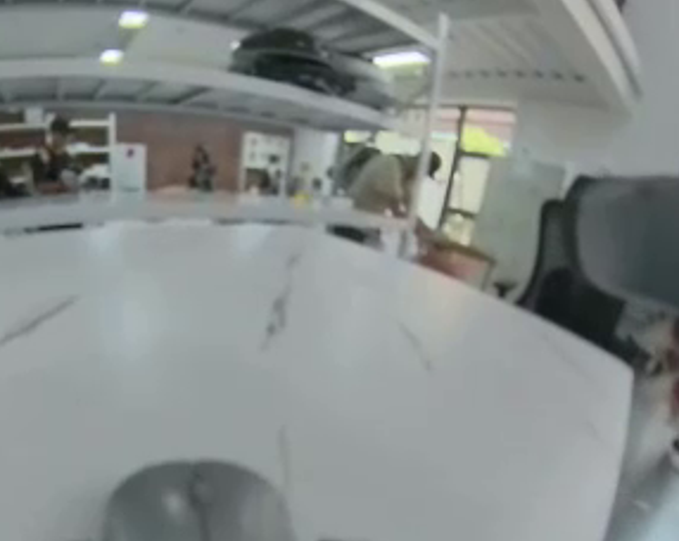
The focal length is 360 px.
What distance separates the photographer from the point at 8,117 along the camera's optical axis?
351.1cm

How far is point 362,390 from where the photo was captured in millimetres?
217

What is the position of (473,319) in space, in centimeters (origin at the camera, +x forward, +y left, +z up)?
(43.9, -15.8, -5.2)

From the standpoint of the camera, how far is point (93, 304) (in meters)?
0.240

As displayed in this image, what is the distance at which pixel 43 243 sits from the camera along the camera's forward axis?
388 millimetres

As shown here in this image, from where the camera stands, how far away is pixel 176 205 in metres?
1.115

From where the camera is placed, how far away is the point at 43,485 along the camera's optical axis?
8.3 cm

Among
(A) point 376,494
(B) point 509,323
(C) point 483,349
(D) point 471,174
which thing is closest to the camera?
(A) point 376,494

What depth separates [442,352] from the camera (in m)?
0.313

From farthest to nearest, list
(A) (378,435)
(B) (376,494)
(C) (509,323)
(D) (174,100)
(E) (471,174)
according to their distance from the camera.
(E) (471,174), (D) (174,100), (C) (509,323), (A) (378,435), (B) (376,494)

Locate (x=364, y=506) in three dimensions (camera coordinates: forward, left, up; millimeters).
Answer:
(128, -16, -92)

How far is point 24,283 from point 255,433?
0.917 feet

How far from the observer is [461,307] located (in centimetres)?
47.3

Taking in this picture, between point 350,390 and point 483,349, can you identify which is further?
point 483,349

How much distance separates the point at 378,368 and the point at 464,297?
1.035ft

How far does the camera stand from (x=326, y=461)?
14.7 cm

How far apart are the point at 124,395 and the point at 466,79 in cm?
567.9

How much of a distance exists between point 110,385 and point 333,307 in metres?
0.233

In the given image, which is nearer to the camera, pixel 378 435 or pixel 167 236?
pixel 378 435

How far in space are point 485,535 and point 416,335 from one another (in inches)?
8.23

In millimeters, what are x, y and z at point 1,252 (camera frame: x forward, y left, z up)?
(328, 413, 52)

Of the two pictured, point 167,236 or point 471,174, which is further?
point 471,174

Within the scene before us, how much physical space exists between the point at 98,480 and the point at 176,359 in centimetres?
10.2
